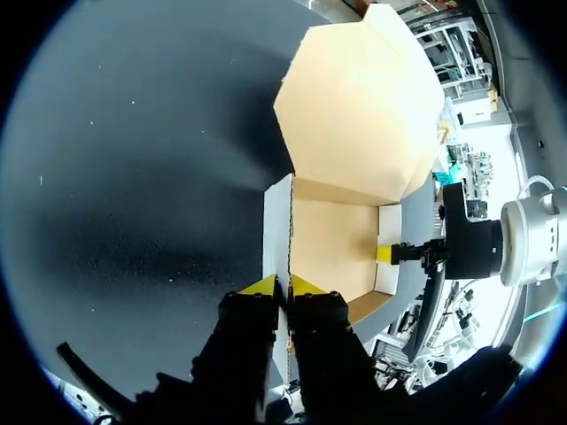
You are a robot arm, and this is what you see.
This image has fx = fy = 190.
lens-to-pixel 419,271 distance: 41.8 centimetres
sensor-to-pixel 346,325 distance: 6.5 centimetres
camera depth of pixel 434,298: 78.0 centimetres
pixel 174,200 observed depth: 12.1 centimetres
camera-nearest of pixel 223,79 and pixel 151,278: Pixel 151,278
